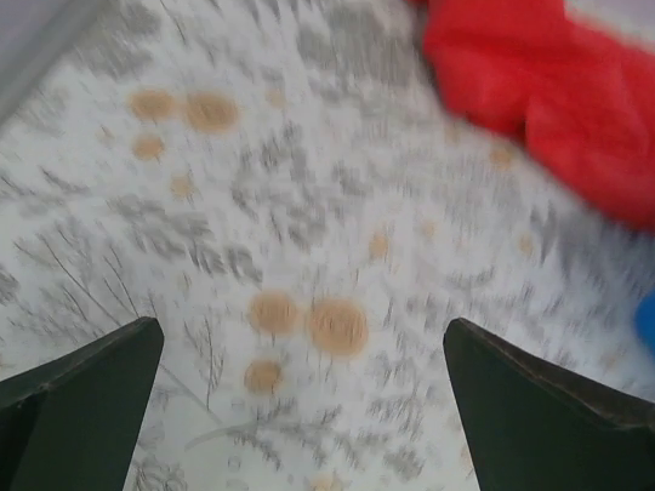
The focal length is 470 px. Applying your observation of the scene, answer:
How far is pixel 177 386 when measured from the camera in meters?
0.250

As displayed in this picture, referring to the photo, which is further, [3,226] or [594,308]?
[594,308]

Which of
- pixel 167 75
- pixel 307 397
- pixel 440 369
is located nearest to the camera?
pixel 307 397

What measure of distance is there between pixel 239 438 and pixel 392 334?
0.365 feet

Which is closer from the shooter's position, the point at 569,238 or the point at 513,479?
the point at 513,479

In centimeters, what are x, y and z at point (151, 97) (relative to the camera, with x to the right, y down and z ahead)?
(-12.8, -10.7, 34.1)

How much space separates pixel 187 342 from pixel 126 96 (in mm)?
189

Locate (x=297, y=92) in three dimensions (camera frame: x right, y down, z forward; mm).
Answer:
(-24, -120, 377)

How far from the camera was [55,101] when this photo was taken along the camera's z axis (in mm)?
321

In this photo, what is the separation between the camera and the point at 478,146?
1.295 feet

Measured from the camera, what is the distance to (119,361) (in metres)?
0.117

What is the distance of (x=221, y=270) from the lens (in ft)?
0.948

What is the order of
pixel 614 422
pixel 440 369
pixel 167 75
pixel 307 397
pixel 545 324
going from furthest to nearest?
1. pixel 167 75
2. pixel 545 324
3. pixel 440 369
4. pixel 307 397
5. pixel 614 422

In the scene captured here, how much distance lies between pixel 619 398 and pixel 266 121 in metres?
0.310

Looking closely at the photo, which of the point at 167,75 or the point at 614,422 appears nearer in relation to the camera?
the point at 614,422

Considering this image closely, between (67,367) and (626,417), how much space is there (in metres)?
0.108

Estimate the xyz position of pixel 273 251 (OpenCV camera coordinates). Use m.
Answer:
(-0.035, 0.004, 0.304)

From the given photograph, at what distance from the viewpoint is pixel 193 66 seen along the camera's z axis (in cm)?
36.6

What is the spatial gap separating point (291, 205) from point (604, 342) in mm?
238

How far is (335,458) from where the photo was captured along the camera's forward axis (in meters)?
0.251

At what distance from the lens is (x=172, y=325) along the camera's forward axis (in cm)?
26.6

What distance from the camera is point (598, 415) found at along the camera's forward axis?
77 millimetres

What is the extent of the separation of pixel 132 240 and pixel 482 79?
293mm
